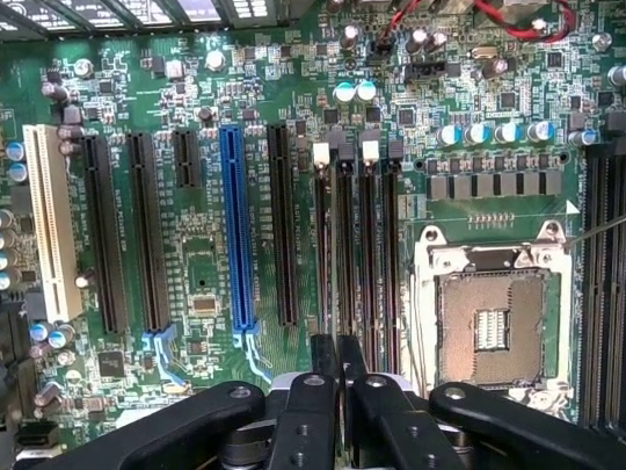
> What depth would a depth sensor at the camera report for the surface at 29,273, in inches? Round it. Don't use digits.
eight inches
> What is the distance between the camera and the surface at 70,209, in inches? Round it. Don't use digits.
eight inches
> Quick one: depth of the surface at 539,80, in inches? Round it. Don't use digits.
eight inches
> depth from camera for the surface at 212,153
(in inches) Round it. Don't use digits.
eight inches
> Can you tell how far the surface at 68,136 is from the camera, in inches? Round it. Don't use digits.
seven inches
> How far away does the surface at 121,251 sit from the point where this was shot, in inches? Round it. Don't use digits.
eight inches
